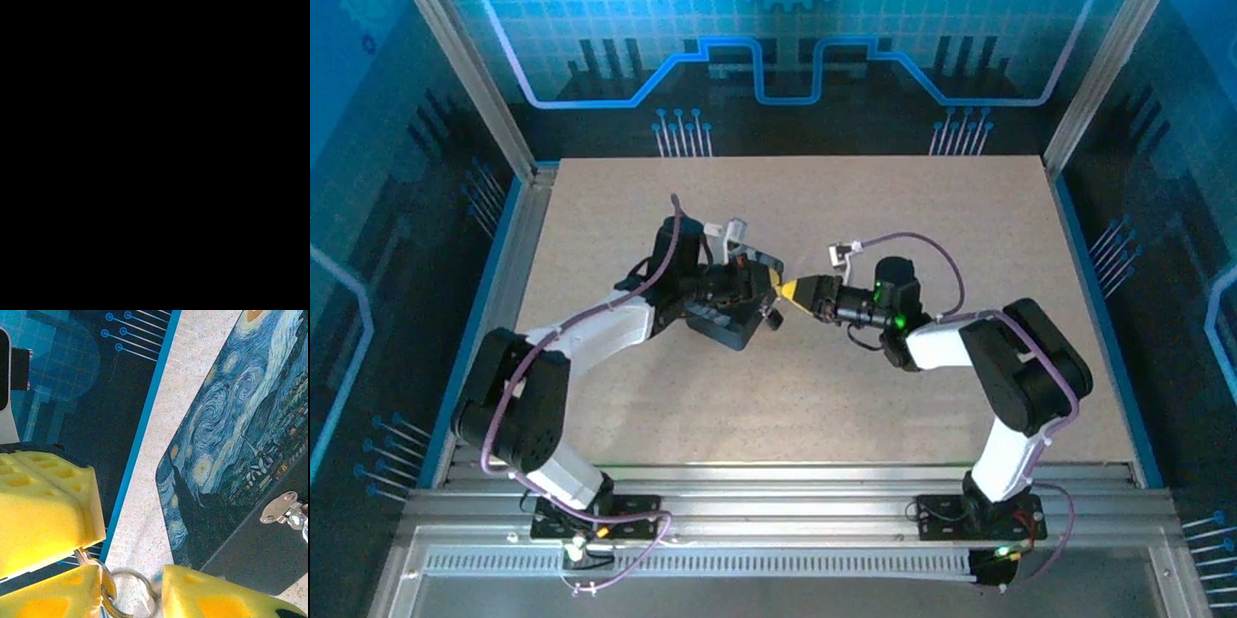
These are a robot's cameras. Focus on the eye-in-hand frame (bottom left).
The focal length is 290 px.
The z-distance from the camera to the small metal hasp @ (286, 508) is 15 centimetres.
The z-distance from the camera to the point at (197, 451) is 22 centimetres.
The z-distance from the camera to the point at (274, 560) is 18 centimetres.
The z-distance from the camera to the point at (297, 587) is 20 centimetres.
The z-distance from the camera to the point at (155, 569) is 41 centimetres.
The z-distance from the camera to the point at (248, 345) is 20 centimetres.
